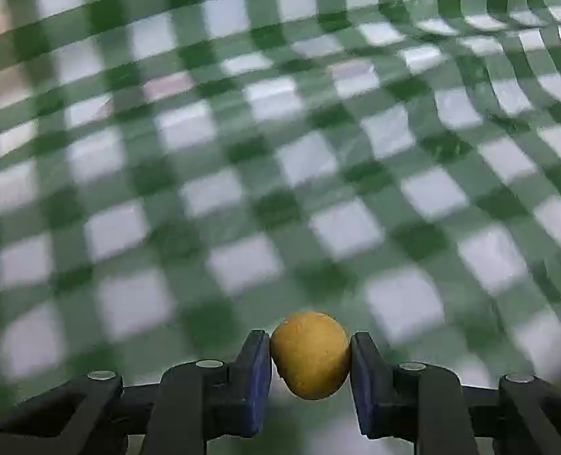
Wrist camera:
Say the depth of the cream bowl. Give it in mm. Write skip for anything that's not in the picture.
skip

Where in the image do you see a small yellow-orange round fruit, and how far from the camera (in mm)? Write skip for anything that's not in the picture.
(310, 355), 127 mm

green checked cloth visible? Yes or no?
yes

